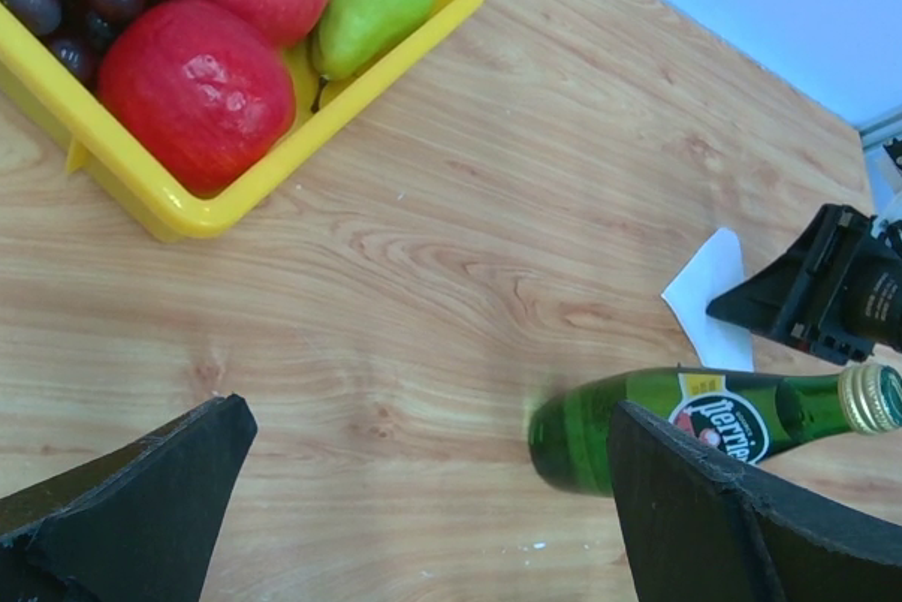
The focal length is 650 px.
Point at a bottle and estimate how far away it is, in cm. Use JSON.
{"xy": [751, 412], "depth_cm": 28.7}
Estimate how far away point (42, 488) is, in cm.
9.0
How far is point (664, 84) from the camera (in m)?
0.580
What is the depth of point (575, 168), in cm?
47.9
